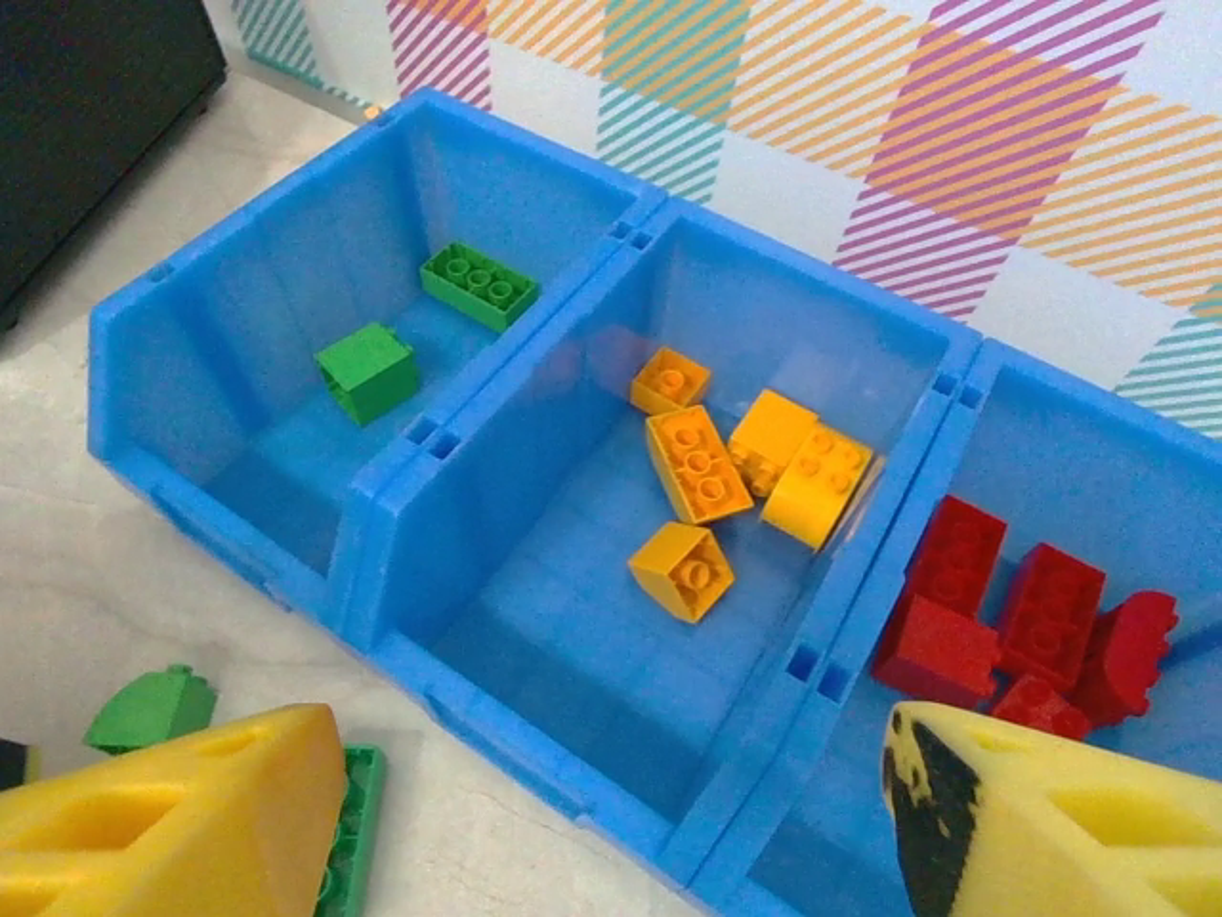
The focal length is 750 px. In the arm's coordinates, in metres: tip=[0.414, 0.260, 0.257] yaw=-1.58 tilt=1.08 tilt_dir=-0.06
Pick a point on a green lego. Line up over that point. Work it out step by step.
Green lego: pixel (464, 277)
Where the gripper would land: (566, 914)
Error right in the image ~ -0.067 m
Error up in the image ~ 0.321 m
Image right, in the arm's axes = (cos(yaw), sin(yaw)) = (cos(-1.58), sin(-1.58)) = (-0.009, -1.000)
Image up, in the arm's axes = (-sin(yaw), cos(yaw)) = (1.000, -0.009)
Move = error right * image right + error up * image up = -0.067 * (-0.009, -1.000) + 0.321 * (1.000, -0.009) = (0.322, 0.064) m
Goal = tip + move = (0.414, 0.260) + (0.322, 0.064) = (0.736, 0.324) m
Distance to move = sqrt(0.322**2 + 0.064**2) = 0.328 m
Already lined up (within 0.02 m)? 0.328 >= 0.02, so no
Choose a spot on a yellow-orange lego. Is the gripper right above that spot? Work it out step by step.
Yellow-orange lego: pixel (707, 491)
Where the gripper would land: (566, 914)
Error right in the image ~ 0.065 m
Error up in the image ~ 0.180 m
Image right, in the arm's axes = (cos(yaw), sin(yaw)) = (cos(-1.58), sin(-1.58)) = (-0.009, -1.000)
Image up, in the arm's axes = (-sin(yaw), cos(yaw)) = (1.000, -0.009)
Move = error right * image right + error up * image up = 0.065 * (-0.009, -1.000) + 0.180 * (1.000, -0.009) = (0.179, -0.067) m
Goal = tip + move = (0.414, 0.260) + (0.179, -0.067) = (0.593, 0.193) m
Distance to move = sqrt(0.179**2 + (-0.067)**2) = 0.191 m
Lined up (within 0.02 m)? 0.191 >= 0.02, so no
